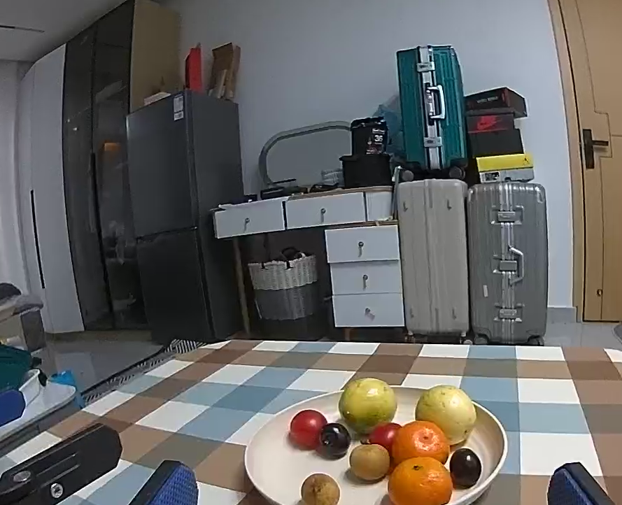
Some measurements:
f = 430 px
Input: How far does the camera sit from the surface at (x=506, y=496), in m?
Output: 0.235 metres
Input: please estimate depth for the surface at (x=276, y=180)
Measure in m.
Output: 2.645 metres
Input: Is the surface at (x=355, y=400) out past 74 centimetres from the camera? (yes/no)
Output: no
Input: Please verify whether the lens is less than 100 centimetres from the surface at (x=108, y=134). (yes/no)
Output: no
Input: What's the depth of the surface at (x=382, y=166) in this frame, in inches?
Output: 78.7 inches
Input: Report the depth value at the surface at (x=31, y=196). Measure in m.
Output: 3.071 metres
